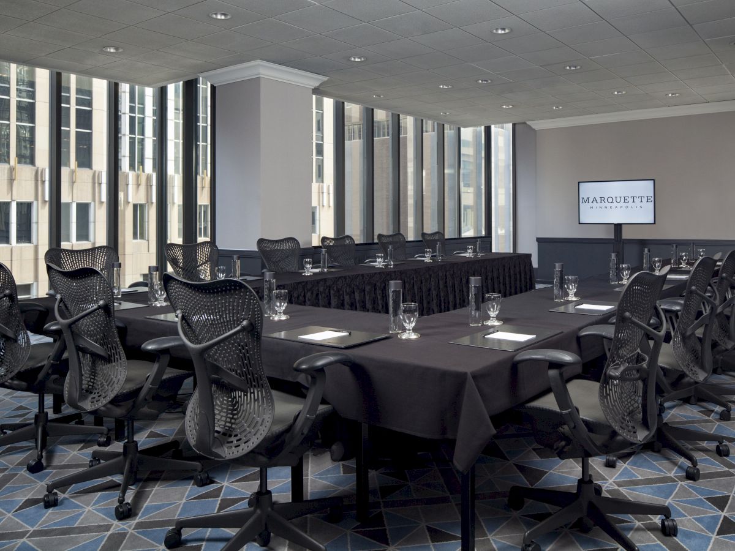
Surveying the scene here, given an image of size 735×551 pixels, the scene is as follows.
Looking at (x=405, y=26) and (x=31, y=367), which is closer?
(x=31, y=367)

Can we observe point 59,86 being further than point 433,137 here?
No

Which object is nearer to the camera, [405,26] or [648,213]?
[405,26]

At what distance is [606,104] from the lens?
946 cm

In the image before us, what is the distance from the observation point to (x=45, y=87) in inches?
280

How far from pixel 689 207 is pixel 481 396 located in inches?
368

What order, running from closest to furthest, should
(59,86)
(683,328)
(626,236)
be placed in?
1. (683,328)
2. (59,86)
3. (626,236)

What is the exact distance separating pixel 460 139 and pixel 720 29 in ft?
20.8

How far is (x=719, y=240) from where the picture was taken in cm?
982

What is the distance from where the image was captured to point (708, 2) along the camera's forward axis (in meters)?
5.01

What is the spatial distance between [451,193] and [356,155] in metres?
2.63

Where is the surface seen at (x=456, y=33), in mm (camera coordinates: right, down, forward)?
(803, -2197, 5816)

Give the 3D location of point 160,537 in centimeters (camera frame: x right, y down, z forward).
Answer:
(-79, 100, 244)

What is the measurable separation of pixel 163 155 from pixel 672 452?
6.65 meters

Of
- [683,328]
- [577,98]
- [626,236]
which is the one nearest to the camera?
[683,328]

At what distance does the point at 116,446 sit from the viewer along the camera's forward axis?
3455mm

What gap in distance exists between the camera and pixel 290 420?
2.21 metres

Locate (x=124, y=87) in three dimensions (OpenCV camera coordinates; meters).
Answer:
(-2.93, -2.27, 7.75)

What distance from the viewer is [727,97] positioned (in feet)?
29.9

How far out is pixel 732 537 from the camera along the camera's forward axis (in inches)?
95.4

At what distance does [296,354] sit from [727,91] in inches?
333

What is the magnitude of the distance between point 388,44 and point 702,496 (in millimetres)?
4795

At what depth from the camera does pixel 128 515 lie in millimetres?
2609
